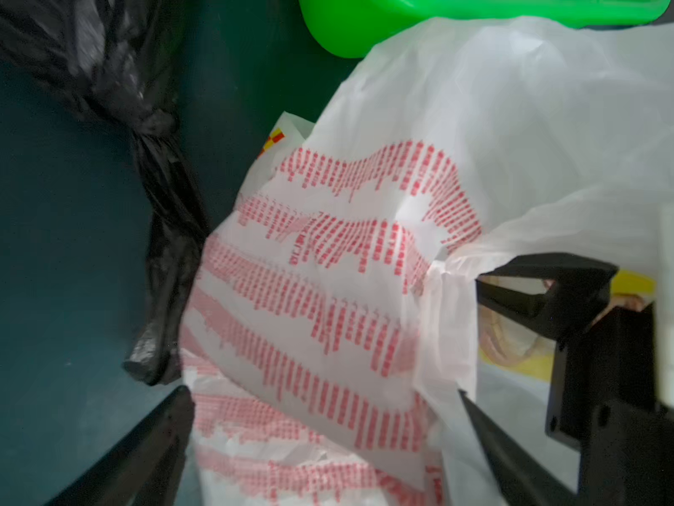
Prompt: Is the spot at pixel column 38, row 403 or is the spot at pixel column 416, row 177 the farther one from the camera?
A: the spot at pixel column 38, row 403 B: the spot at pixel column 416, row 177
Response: A

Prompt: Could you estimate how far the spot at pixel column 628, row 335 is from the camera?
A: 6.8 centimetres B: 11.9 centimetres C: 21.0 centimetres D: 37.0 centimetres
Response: B

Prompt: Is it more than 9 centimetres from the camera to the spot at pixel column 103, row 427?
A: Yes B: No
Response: A

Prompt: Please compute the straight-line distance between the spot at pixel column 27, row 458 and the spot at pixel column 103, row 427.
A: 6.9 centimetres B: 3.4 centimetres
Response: B

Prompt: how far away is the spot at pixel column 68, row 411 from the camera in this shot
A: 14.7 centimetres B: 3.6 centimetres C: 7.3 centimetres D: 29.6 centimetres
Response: A

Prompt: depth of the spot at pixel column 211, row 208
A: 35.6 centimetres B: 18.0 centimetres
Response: B

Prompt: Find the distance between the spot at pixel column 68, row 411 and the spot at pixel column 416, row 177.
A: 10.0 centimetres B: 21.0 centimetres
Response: B

